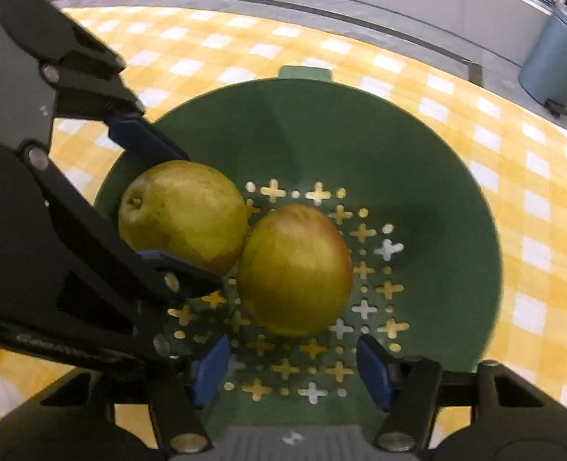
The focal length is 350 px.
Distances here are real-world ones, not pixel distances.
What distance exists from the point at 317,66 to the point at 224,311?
25.8 cm

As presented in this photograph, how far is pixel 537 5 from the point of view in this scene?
907mm

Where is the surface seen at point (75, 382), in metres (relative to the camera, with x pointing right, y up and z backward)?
(-0.055, -0.039, -0.074)

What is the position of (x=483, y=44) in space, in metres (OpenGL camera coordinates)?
(0.830, 0.806, -1.165)

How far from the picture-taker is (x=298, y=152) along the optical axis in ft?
0.753

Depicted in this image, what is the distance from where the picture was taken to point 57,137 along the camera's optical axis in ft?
0.920

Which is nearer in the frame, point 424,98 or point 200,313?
point 200,313

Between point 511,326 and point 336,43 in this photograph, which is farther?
point 336,43

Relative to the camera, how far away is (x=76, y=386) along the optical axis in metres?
0.074

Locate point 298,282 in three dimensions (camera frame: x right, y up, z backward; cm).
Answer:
(0.7, -2.3, -15.9)

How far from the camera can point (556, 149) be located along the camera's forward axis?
0.989 ft

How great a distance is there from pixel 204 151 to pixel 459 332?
0.559 ft

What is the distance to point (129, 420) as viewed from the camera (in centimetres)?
17.0

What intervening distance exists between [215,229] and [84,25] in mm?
480

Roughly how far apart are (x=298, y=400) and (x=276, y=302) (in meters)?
0.062

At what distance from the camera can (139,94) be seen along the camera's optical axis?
0.306 m

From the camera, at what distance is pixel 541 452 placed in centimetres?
4.1

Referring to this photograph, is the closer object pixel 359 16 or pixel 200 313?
pixel 200 313

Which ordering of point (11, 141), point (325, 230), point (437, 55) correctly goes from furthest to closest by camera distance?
1. point (437, 55)
2. point (325, 230)
3. point (11, 141)

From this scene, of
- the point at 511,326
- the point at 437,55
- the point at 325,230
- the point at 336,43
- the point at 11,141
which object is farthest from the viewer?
the point at 437,55

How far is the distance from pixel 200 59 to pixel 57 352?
0.341 metres

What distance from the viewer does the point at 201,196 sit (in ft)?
0.491

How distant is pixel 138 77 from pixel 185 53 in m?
0.059
